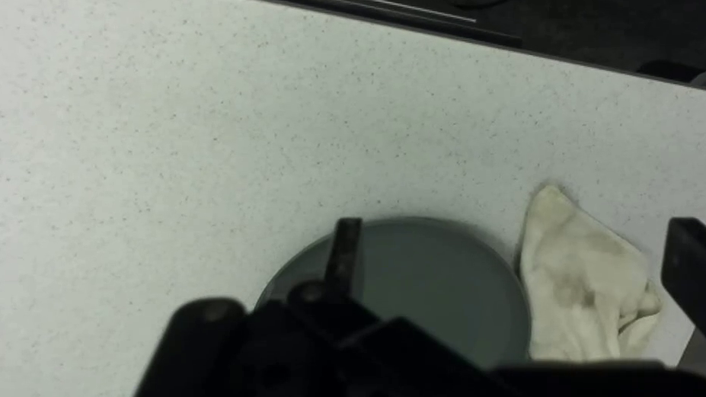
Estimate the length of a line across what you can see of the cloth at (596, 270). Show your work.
Actual size: about 11.3 cm
Opposite edges: (522, 276), (645, 267)
Size in the image = sqrt((645 - 522)^2 + (276 - 267)^2) = 123 px
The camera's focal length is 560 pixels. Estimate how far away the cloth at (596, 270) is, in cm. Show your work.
Distance from the camera = focal length * actual size / size in the image = 560 * 11.3 / 123 = 51.4 cm
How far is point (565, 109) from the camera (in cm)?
46.9
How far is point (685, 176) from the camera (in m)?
0.508
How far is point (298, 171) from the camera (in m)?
0.462
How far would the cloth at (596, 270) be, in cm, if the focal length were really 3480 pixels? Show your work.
Distance from the camera = focal length * actual size / size in the image = 3480 * 11.3 / 123 = 319.7 cm
